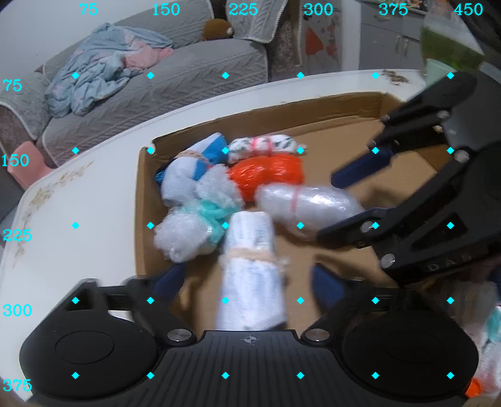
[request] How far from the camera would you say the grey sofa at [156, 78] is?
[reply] 82.1 cm.
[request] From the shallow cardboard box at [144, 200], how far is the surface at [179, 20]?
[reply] 143.7 cm.
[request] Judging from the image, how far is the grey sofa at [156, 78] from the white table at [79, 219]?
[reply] 84.1 cm.
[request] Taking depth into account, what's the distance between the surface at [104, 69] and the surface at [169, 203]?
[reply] 103.8 cm.
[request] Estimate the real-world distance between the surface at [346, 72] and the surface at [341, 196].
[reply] 43.4 cm.
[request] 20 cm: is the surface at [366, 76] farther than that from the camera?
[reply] Yes.
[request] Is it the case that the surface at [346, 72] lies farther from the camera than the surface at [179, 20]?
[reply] No.
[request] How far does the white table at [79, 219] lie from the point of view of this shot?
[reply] 23.4 cm.
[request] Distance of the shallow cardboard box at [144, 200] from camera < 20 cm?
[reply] Yes.
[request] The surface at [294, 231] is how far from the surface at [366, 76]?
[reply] 44.8 cm.
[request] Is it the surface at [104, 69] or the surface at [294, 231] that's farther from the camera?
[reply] The surface at [104, 69].
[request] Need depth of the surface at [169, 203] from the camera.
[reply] 17.8 cm.
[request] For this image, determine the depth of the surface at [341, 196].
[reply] 15.0 cm.
